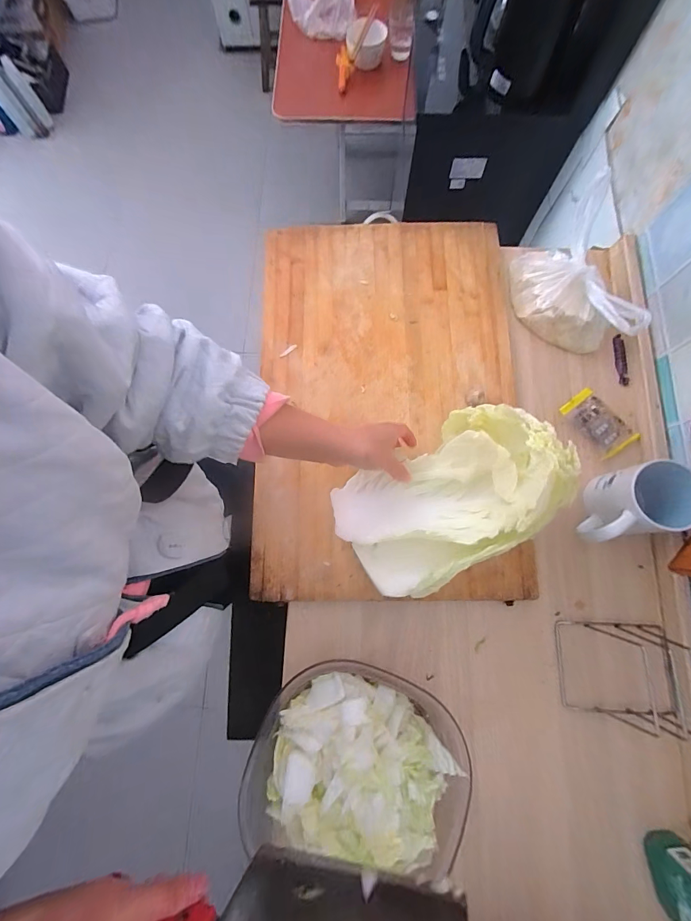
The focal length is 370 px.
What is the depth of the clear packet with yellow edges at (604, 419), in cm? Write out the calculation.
Opposite edges: (571, 397), (625, 448)
Actual size: about 10.4 cm
Size in the image = sqrt((625 - 571)^2 + (448 - 397)^2) = 74 px
Distance from the camera = focal length * actual size / size in the image = 370 * 10.4 / 74 = 52.0 cm
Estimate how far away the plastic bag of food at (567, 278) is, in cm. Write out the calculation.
Opposite edges: (594, 180), (638, 334)
Actual size: about 22.1 cm
Size in the image = sqrt((638 - 594)^2 + (334 - 180)^2) = 160 px
Distance from the camera = focal length * actual size / size in the image = 370 * 22.1 / 160 = 51.1 cm
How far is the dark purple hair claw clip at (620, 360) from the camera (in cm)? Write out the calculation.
Opposite edges: (618, 333), (624, 387)
Actual size: about 7.9 cm
Size in the image = sqrt((624 - 618)^2 + (387 - 333)^2) = 54 px
Distance from the camera = focal length * actual size / size in the image = 370 * 7.9 / 54 = 54.1 cm
